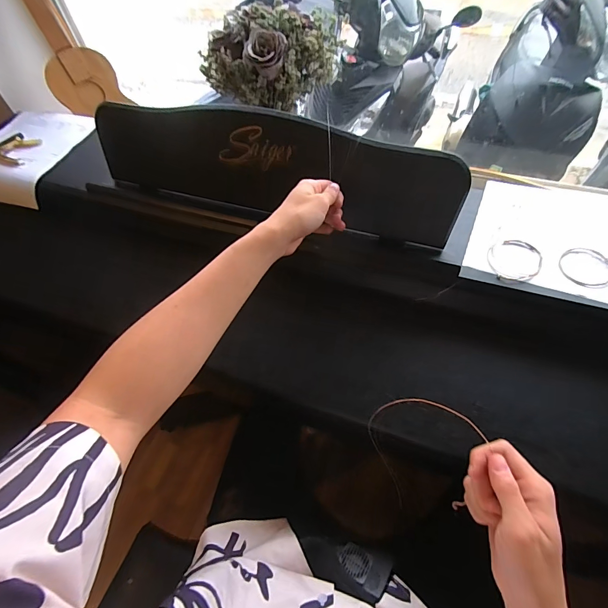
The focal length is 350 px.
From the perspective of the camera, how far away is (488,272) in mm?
472

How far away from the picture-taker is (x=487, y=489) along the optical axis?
292 millimetres

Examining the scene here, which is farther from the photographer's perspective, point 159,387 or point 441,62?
point 441,62

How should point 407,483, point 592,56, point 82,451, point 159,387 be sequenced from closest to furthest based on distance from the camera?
1. point 82,451
2. point 159,387
3. point 407,483
4. point 592,56

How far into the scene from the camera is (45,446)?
0.830 feet

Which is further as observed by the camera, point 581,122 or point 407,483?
point 581,122

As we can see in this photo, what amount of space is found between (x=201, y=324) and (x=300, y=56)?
50.4 cm

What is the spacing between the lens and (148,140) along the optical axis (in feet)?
2.31

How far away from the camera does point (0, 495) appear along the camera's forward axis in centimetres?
22.0

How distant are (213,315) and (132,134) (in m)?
0.51

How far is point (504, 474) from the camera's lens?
0.28 m

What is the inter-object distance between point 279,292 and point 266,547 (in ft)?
1.23

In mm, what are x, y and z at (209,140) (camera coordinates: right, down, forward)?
(-207, -360, 792)

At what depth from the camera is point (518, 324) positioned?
1.520 ft

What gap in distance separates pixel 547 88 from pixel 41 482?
1.50m

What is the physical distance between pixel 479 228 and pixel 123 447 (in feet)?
1.73

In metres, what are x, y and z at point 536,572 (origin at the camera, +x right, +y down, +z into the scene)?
(0.175, 0.202, 0.250)

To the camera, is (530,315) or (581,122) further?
(581,122)

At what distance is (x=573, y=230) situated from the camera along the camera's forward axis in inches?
19.54

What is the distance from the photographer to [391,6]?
118.8 centimetres

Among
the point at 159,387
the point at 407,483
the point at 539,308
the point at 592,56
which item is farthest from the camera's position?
the point at 592,56

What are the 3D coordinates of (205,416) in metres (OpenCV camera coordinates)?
(-0.350, 0.402, 1.237)

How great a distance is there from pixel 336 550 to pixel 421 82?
199.2 centimetres
